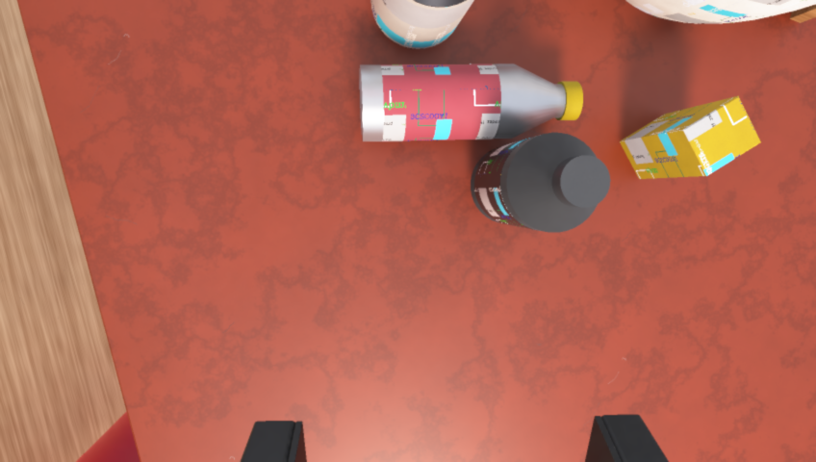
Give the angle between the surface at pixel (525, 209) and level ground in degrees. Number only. 57
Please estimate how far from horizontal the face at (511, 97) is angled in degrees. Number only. 3
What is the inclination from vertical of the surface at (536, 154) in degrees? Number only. 34
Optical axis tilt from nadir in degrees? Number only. 8
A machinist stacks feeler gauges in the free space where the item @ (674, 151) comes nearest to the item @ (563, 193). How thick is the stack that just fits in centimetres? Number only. 7.1
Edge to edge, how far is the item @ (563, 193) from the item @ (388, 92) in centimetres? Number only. 0.4
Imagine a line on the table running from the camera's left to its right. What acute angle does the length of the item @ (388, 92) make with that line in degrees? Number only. 2
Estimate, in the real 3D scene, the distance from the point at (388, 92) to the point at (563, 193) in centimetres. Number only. 15.0
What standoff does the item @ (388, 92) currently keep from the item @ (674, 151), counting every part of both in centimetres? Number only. 5.4
